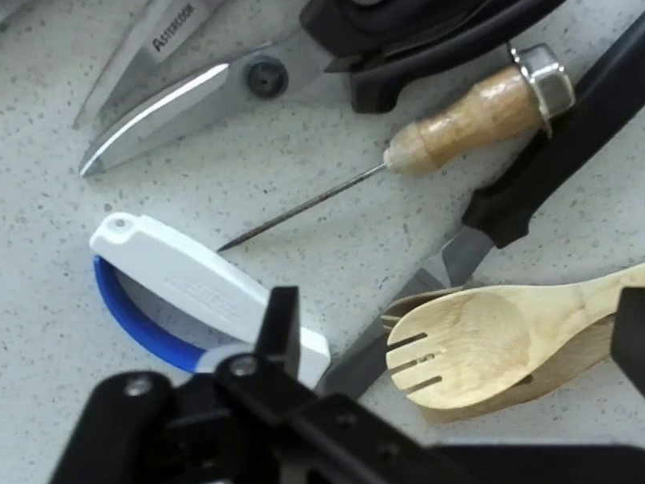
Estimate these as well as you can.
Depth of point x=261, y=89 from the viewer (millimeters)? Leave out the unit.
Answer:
251
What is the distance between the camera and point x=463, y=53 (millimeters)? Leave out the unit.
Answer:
242
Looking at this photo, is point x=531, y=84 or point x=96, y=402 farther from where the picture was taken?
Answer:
point x=531, y=84
